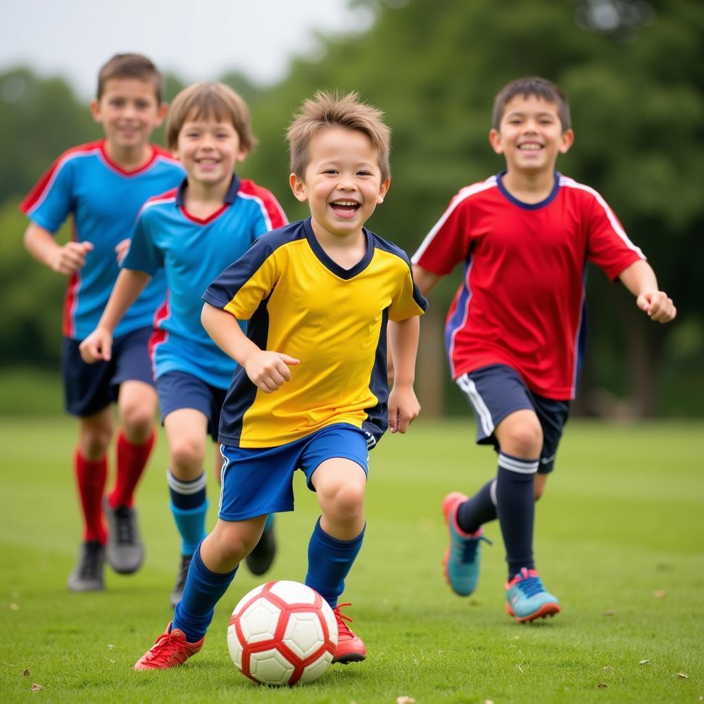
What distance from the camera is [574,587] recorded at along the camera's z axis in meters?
13.1

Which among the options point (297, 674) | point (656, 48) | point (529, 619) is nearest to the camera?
point (297, 674)

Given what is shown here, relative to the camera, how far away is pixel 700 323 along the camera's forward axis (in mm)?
76062

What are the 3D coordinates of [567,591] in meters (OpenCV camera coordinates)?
(1.19, 1.32, 12.76)

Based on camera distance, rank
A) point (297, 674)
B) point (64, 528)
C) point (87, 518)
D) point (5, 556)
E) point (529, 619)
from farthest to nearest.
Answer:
point (64, 528)
point (5, 556)
point (87, 518)
point (529, 619)
point (297, 674)

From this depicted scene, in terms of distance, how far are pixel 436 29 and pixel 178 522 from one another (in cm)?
5954

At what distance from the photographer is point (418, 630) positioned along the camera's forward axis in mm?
9867

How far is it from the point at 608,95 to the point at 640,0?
22.9 feet

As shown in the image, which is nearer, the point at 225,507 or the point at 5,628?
the point at 225,507

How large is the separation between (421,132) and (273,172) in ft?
19.5

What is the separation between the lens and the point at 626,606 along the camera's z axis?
1154cm

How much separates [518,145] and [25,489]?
661 inches

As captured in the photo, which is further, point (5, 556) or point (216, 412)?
point (5, 556)

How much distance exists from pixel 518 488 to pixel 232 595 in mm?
2600

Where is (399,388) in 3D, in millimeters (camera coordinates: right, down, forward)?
(188, 142, 9086)

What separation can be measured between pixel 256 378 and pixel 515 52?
5907 centimetres

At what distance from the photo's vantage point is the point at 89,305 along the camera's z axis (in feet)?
43.7

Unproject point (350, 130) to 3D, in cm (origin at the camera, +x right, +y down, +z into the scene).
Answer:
(-1, -80, 834)

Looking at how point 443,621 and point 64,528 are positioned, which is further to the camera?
point 64,528

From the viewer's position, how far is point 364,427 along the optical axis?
27.6 feet

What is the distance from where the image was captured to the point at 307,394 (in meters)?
8.34

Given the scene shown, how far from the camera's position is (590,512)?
21.6 meters

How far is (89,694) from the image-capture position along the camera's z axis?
7.43 meters
